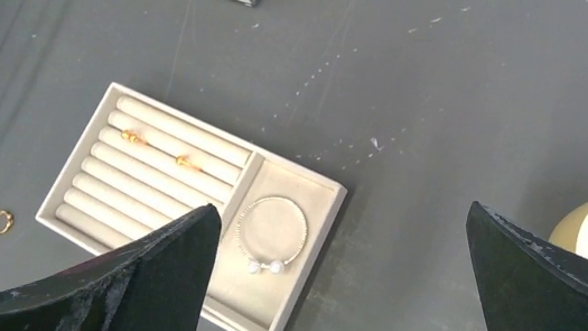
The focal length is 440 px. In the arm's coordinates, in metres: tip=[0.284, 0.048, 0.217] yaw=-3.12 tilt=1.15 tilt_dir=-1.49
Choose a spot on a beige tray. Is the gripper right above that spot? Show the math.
Beige tray: at (102, 201)
Where the gripper would land: (381, 252)
Gap right in the picture ≈ -0.237 m
Gap up in the picture ≈ 0.042 m
Picture right, in the arm's axes = (cos(yaw), sin(yaw)) = (cos(-3.12), sin(-3.12)) = (-1.000, -0.022)
Picture up, in the arm's axes = (-sin(yaw), cos(yaw)) = (0.022, -1.000)
Move = gap right × picture right + gap up × picture up = -0.237 × (-1.000, -0.022) + 0.042 × (0.022, -1.000) = (0.238, -0.037) m
Target = tip + move = (0.284, 0.048) + (0.238, -0.037) = (0.522, 0.011) m
Distance to move = √(0.238² + (-0.037)²) = 0.241 m
Lined up (within 0.02 m)? 0.241 ≥ 0.02, so no
